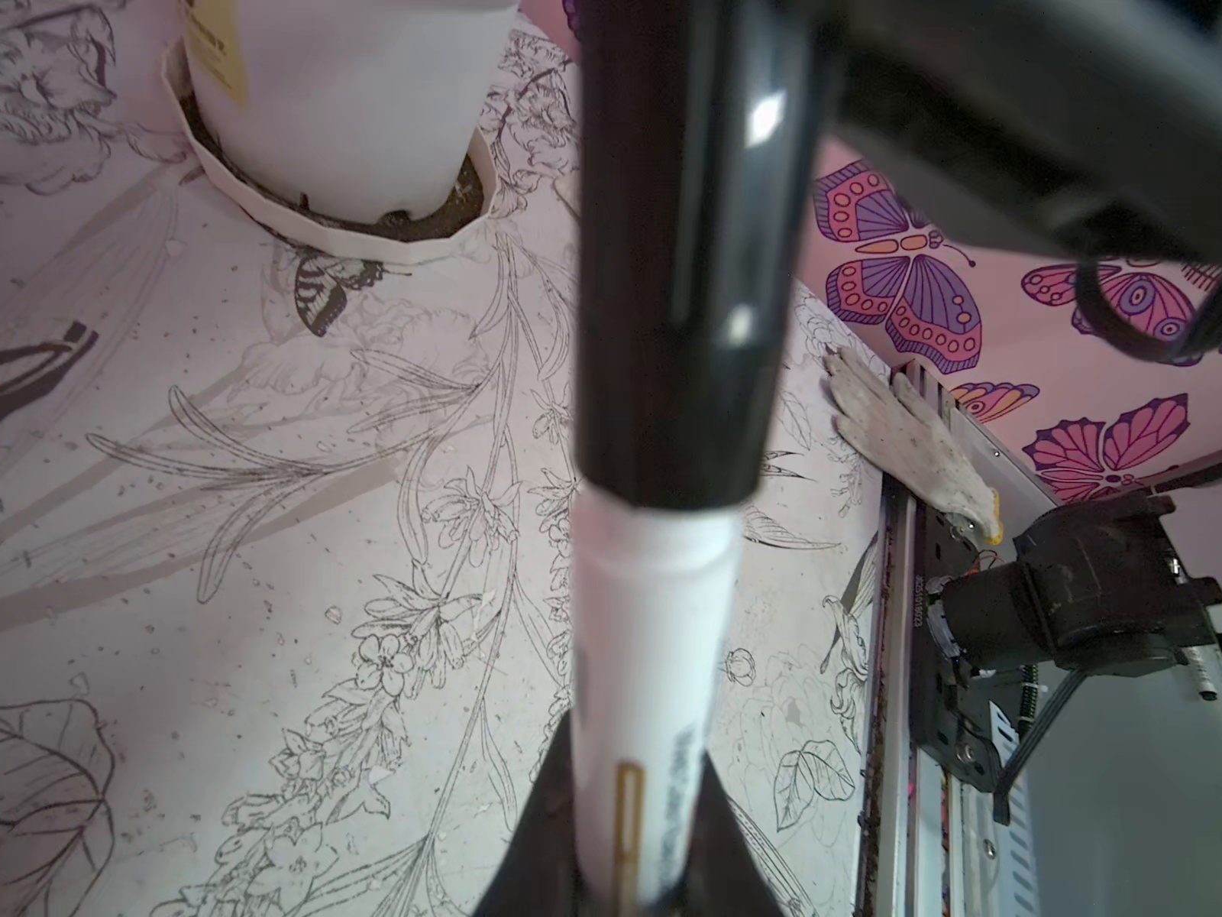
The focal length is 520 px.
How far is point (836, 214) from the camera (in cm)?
53.9
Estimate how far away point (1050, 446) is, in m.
0.602
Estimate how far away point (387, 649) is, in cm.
20.9
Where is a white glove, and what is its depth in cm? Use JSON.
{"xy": [890, 425], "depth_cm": 49.6}
